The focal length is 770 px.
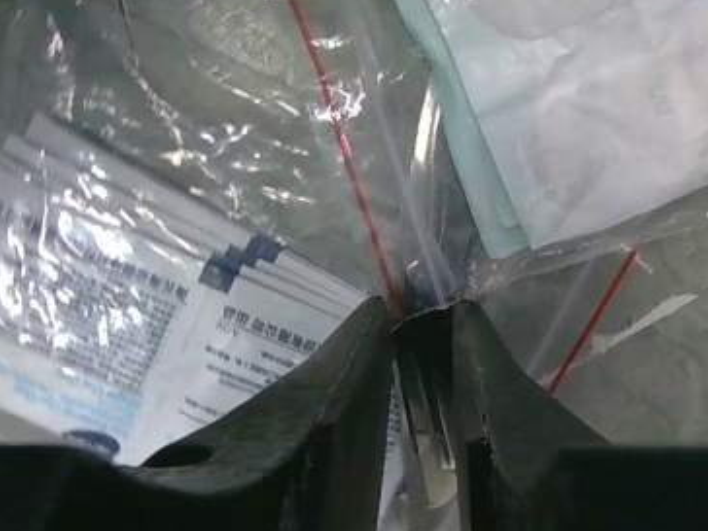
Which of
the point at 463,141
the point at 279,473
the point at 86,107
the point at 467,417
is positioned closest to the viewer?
the point at 279,473

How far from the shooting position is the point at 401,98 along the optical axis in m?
0.141

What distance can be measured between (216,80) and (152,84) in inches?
0.49

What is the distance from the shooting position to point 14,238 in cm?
16.0

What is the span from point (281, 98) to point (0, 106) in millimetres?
55

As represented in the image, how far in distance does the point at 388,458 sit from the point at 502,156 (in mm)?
67

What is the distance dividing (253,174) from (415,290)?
0.038m

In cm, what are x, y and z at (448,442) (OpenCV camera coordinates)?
(1.9, 3.6, 15.5)

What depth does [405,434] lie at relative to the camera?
0.155 meters

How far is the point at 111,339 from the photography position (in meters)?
0.156

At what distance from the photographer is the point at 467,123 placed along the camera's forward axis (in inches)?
5.09

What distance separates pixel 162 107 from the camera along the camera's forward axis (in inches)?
5.88

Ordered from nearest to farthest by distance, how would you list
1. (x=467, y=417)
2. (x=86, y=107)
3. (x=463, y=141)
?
(x=467, y=417) → (x=463, y=141) → (x=86, y=107)

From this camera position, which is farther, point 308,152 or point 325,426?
point 308,152

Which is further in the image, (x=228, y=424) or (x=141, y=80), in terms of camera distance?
(x=141, y=80)

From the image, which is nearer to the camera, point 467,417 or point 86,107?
point 467,417

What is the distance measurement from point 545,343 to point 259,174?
0.065 m

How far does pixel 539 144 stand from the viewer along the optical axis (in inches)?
5.04

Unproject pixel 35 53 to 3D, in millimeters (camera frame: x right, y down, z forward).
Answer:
(-60, -40, 151)

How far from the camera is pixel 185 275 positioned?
0.152 meters

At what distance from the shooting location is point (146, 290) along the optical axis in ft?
0.504

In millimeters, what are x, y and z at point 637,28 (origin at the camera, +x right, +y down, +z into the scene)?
(47, -39, 121)
